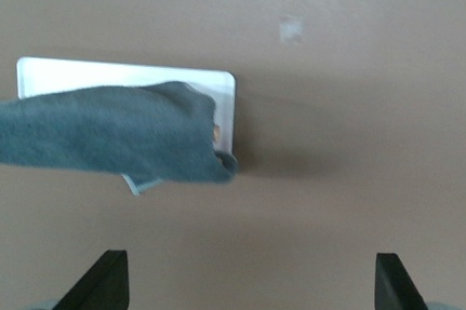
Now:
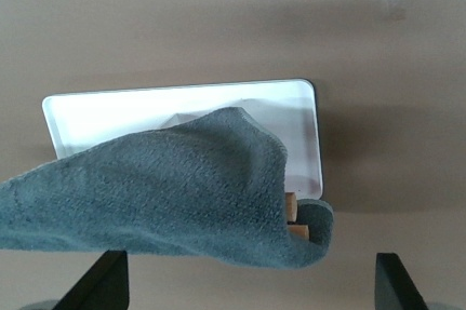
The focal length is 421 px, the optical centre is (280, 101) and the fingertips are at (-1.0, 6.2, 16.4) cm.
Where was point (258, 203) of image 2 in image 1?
[197, 127]
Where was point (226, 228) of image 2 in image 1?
[174, 142]
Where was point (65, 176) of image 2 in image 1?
[61, 101]
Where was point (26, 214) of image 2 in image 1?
[29, 121]
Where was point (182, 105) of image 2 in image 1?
[135, 77]
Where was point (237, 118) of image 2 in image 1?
[182, 87]
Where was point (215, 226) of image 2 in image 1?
[167, 139]
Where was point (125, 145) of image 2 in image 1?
[103, 89]
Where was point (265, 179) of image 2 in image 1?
[202, 115]
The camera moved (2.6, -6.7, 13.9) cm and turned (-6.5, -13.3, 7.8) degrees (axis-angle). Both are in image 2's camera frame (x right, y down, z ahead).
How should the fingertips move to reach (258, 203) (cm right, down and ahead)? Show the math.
In image 1: (197, 127)
Lens distortion: small
With the camera's turn undone = (197, 127) rotated by (6.5, 13.3, -7.8) degrees = (297, 83)
Shift in y = 83 - 203 = -120 px
Pixels from centre = 83 - 101 = -18 px
Depth = (focal length * move down - pixels from centre * move ahead) / shift = (421 * (-6.7) - (-18) * 13.9) / (-120) = (-2820.7 - (-250.2)) / (-120) = -2570.5 / (-120) = 21.4 cm
Right of the camera = (x - centre x) * depth / focal length = (258 - 280) * 21.4 / 421 = -1.1 cm
Down from the camera = (y - centre y) * depth / focal length = (203 - 101) * 21.4 / 421 = 5.2 cm
Offset = (right, down, depth) - fingertips = (-1.1, 5.2, 21.4) - (-1.0, 6.2, 16.4) = (-0.1, -1.0, 5.0) cm
Between the fingers? no
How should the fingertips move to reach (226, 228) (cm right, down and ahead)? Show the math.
In image 1: (174, 142)
Lens distortion: small
With the camera's turn undone = (174, 142) rotated by (6.5, 13.3, -7.8) degrees = (277, 101)
Shift in y = 101 - 228 = -127 px
Pixels from centre = 101 - 101 = 0 px
Depth = (focal length * move down - pixels from centre * move ahead) / shift = (421 * (-6.7) - 0 * 13.9) / (-127) = (-2820.7 - 0) / (-127) = -2820.7 / (-127) = 22.2 cm
Right of the camera = (x - centre x) * depth / focal length = (226 - 280) * 22.2 / 421 = -2.8 cm
Down from the camera = (y - centre y) * depth / focal length = (228 - 101) * 22.2 / 421 = 6.7 cm
Offset = (right, down, depth) - fingertips = (-2.8, 6.7, 22.2) - (-1.0, 6.2, 16.4) = (-1.8, 0.5, 5.8) cm
Between the fingers? no
